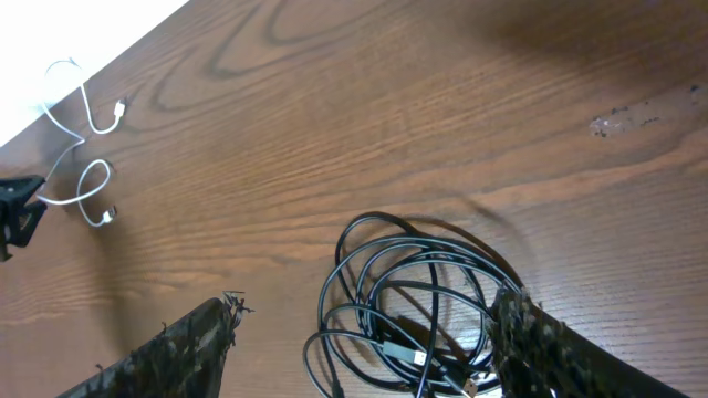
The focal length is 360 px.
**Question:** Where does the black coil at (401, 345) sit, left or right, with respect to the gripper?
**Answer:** right

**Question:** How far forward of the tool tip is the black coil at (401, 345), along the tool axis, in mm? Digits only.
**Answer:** 144

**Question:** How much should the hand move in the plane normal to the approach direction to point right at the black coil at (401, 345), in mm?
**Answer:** 40 to the right and 160 down

